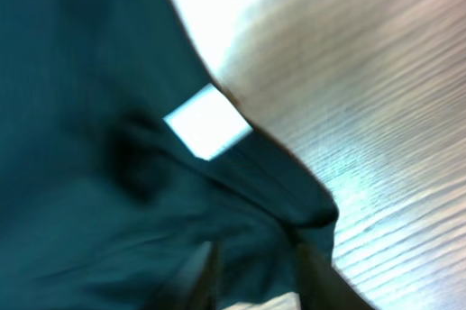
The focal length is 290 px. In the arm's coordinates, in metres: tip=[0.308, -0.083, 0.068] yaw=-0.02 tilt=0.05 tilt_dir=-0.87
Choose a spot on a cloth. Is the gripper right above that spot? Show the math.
Cloth: at (100, 204)
Spot straight below the gripper: (253, 154)
Gap right in the image ≈ -0.090 m
Gap up in the image ≈ -0.032 m
Image right, in the arm's axes = (cos(yaw), sin(yaw)) = (cos(-0.02), sin(-0.02)) = (1.000, -0.020)
Image up, in the arm's axes = (-sin(yaw), cos(yaw)) = (0.020, 1.000)
Move = gap right * image right + gap up * image up = -0.090 * (1.000, -0.020) + (-0.032) * (0.020, 1.000) = (-0.091, -0.030) m
Goal = tip + move = (0.308, -0.083) + (-0.091, -0.030) = (0.217, -0.113) m
Distance to move = sqrt((-0.091)^2 + (-0.030)^2) = 0.096 m
Lined up (within 0.02 m)? 0.096 >= 0.02, so no
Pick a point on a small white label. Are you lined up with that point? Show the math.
Small white label: at (206, 121)
Spot straight below the gripper: (253, 154)
Gap right in the image ≈ -0.024 m
Gap up in the image ≈ 0.020 m
Image right, in the arm's axes = (cos(yaw), sin(yaw)) = (cos(-0.02), sin(-0.02)) = (1.000, -0.020)
Image up, in the arm's axes = (-sin(yaw), cos(yaw)) = (0.020, 1.000)
Move = gap right * image right + gap up * image up = -0.024 * (1.000, -0.020) + 0.020 * (0.020, 1.000) = (-0.024, 0.020) m
Goal = tip + move = (0.308, -0.083) + (-0.024, 0.020) = (0.284, -0.063) m
Distance to move = sqrt((-0.024)^2 + 0.020^2) = 0.031 m
Lined up (within 0.02 m)? 0.031 >= 0.02, so no
